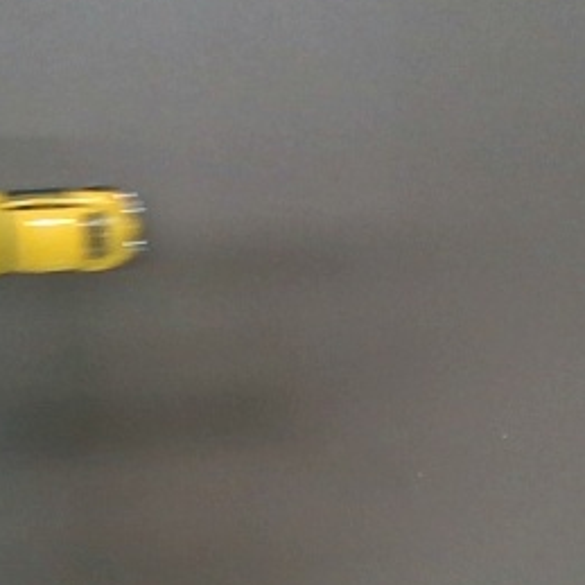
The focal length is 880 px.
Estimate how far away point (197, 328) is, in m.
0.520
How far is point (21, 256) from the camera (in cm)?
47.1
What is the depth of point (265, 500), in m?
0.556
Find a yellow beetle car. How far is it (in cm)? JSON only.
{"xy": [32, 231], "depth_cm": 46.5}
